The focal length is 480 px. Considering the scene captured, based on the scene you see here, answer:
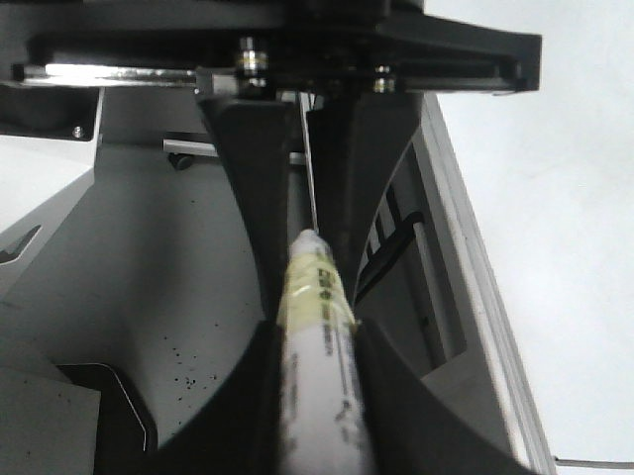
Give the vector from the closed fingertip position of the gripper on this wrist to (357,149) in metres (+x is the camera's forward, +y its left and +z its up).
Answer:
(0.015, -0.009, 0.053)

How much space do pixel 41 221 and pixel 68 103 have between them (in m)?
0.10

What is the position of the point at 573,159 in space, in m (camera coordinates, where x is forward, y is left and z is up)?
(0.321, -0.165, 0.044)

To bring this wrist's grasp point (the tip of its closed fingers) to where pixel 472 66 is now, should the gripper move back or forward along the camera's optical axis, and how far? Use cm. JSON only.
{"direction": "forward", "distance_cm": 2.2}

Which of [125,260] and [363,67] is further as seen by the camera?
[125,260]

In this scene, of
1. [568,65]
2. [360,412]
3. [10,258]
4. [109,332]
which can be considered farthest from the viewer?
[109,332]

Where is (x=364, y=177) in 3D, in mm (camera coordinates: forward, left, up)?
(136, -12, 14)

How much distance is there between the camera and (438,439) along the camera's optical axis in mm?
68

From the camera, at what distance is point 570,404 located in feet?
0.87

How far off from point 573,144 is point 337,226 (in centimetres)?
25.1

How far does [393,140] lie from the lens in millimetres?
135

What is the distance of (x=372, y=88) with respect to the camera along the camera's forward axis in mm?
127

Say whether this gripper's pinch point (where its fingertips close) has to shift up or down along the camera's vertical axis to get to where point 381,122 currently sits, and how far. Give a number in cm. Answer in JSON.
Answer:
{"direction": "up", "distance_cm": 6.0}

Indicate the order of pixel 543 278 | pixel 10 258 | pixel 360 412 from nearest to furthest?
pixel 360 412 → pixel 543 278 → pixel 10 258

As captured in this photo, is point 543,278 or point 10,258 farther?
point 10,258

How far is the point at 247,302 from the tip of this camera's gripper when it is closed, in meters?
1.09

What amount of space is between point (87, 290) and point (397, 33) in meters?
1.15

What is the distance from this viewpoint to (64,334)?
3.407ft

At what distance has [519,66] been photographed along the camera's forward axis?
5.59 inches

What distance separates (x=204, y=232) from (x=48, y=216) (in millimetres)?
878

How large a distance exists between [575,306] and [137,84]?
0.26m

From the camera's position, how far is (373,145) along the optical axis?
133 millimetres

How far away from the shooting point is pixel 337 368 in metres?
0.09

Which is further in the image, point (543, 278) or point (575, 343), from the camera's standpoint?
point (543, 278)

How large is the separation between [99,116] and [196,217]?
92.3 cm

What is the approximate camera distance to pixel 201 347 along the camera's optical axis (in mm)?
1098

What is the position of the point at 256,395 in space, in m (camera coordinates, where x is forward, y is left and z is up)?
(0.081, 0.011, -0.028)
